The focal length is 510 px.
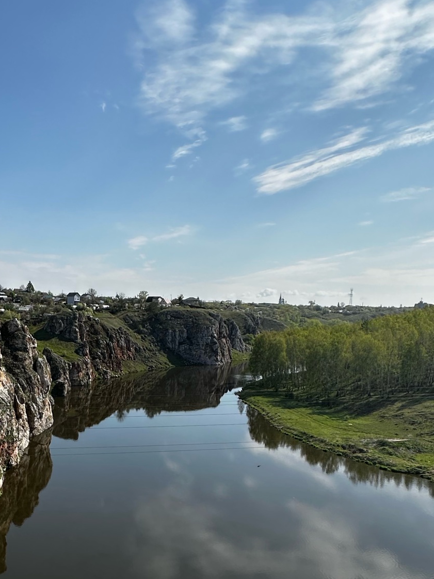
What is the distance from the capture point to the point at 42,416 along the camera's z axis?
55468 millimetres

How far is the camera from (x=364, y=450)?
53208mm

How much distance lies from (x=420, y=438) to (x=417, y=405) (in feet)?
49.0

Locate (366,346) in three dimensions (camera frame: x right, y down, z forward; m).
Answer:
(21.08, 9.85, 80.25)

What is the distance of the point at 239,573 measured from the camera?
26.5m

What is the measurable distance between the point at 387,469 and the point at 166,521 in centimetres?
2371

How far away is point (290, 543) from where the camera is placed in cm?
3108

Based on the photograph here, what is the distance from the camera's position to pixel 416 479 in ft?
151

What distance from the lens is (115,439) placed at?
56.6 metres

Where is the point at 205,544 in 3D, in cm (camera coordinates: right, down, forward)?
(-68, 1613, 2975)

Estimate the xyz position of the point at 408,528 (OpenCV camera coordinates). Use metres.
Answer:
(13.05, 16.83, 35.33)

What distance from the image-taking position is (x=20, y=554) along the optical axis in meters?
26.2

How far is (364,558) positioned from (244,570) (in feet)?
25.8

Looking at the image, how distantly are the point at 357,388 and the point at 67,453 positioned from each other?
49028 mm

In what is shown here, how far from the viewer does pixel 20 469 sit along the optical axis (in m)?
41.7

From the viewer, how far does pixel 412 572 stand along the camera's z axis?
2897 centimetres
